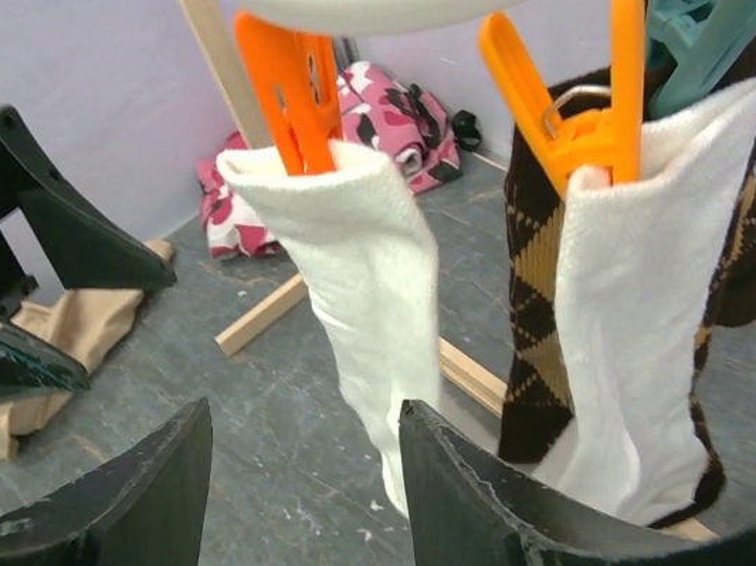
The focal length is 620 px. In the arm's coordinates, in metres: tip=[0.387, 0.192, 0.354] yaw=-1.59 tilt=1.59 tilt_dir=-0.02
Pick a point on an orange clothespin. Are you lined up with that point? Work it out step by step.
Orange clothespin: pixel (288, 78)
Spot straight below the gripper: below the image
Offset right in the image ≈ 0.012 m
Offset up in the image ≈ 0.064 m
Image right, in the arm's axes = (cos(yaw), sin(yaw)) = (cos(-1.59), sin(-1.59)) = (-0.019, -1.000)
Image up, in the arm's axes = (-sin(yaw), cos(yaw)) = (1.000, -0.019)
Move = offset right × image right + offset up × image up = 0.012 × (-0.019, -1.000) + 0.064 × (1.000, -0.019) = (0.064, -0.013) m
Goal = tip + move = (0.387, 0.192) + (0.064, -0.013) = (0.451, 0.179) m
Length of the move = √(0.064² + (-0.013)²) = 0.065 m
Lined up (within 0.02 m)? 0.065 ≥ 0.02, so no
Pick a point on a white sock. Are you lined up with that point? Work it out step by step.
White sock: pixel (368, 271)
Spot straight below the gripper: below the image
Offset right in the image ≈ 0.018 m
Offset up in the image ≈ 0.042 m
Image right, in the arm's axes = (cos(yaw), sin(yaw)) = (cos(-1.59), sin(-1.59)) = (-0.019, -1.000)
Image up, in the arm's axes = (-sin(yaw), cos(yaw)) = (1.000, -0.019)
Move = offset right × image right + offset up × image up = 0.018 × (-0.019, -1.000) + 0.042 × (1.000, -0.019) = (0.042, -0.019) m
Goal = tip + move = (0.387, 0.192) + (0.042, -0.019) = (0.429, 0.173) m
Length of the move = √(0.042² + (-0.019)²) = 0.046 m
Lined up (within 0.02 m)? 0.046 ≥ 0.02, so no
